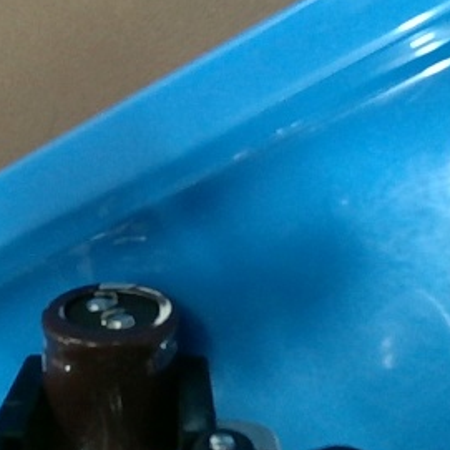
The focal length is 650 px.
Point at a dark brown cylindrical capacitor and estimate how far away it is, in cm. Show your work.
Pixel: (110, 332)
Edges: (57, 424), (176, 424)
Apparent size = 176 − 57 = 119 px
Actual size ≈ 2.5 cm
Depth = focal length × actual size / apparent size = 650 × 2.5 / 119 = 13.7 cm
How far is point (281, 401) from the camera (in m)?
0.155
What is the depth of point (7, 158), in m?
0.159
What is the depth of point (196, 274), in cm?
15.0
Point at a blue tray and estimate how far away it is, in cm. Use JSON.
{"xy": [317, 183], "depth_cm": 13.9}
